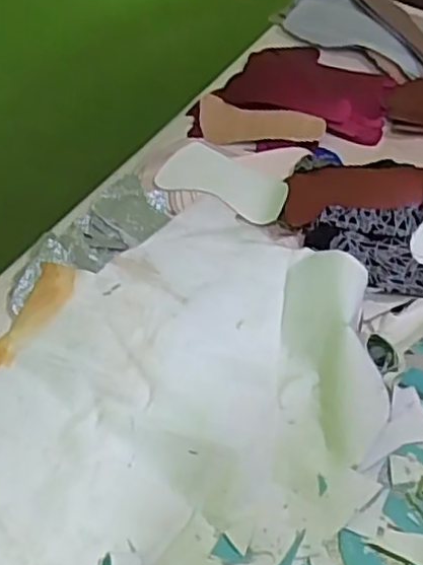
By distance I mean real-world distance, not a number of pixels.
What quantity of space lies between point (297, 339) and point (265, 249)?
0.130m

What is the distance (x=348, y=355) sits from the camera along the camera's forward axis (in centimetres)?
67.7

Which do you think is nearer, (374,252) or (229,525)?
(229,525)

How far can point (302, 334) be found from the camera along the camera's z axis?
27.77 inches

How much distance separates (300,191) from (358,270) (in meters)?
0.140

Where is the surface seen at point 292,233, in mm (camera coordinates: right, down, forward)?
(93, -56, 800)

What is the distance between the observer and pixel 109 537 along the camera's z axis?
0.595m

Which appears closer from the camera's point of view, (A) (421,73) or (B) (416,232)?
(B) (416,232)

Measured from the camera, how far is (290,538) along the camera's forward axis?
1.964 feet

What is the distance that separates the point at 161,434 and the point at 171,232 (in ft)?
0.813

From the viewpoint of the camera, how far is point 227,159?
2.798 feet

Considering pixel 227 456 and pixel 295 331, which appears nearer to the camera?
pixel 227 456

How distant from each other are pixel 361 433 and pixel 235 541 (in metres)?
0.152

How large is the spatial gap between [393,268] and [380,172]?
127mm

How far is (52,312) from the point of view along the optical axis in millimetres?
709

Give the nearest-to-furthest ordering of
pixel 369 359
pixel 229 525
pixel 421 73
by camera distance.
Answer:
pixel 229 525 < pixel 369 359 < pixel 421 73

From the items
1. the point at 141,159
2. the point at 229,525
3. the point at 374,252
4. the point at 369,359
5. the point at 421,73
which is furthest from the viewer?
the point at 421,73

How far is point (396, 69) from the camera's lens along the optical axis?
3.180ft

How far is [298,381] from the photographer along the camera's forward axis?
67.6 cm

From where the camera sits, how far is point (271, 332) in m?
0.719

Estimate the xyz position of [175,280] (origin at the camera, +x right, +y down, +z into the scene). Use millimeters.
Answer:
(-37, -2, 747)

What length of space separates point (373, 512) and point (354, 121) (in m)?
0.521

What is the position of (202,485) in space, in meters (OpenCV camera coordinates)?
(-0.008, 0.178, 0.620)
